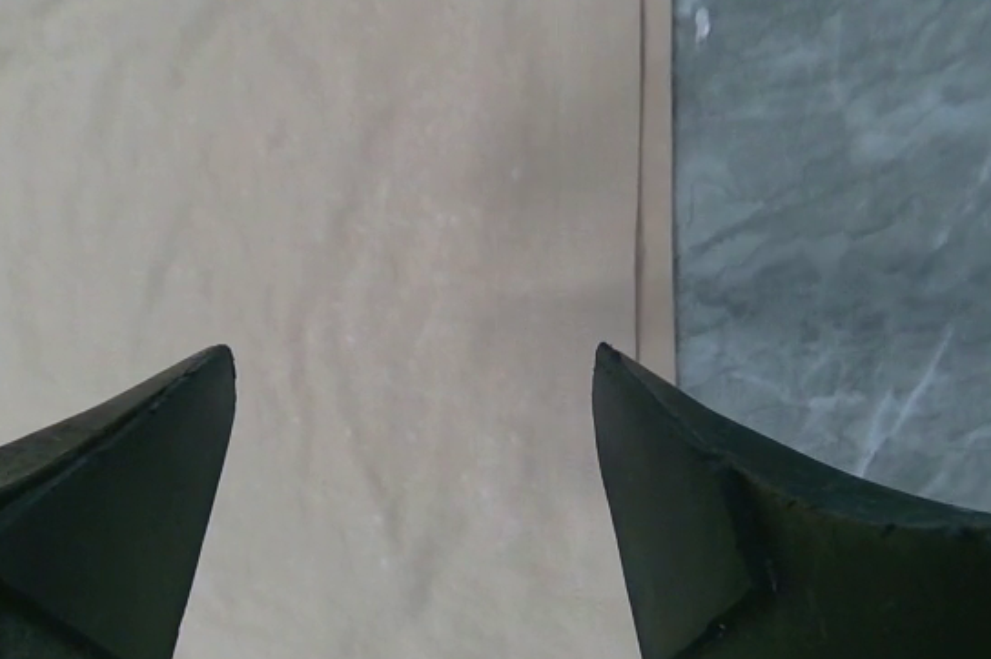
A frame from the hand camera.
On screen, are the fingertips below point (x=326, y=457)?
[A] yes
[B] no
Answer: B
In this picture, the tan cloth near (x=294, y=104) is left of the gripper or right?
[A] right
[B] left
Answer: B
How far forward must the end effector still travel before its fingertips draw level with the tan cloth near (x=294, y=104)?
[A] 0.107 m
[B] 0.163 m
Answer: A
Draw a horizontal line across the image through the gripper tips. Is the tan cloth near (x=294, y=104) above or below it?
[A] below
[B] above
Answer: B
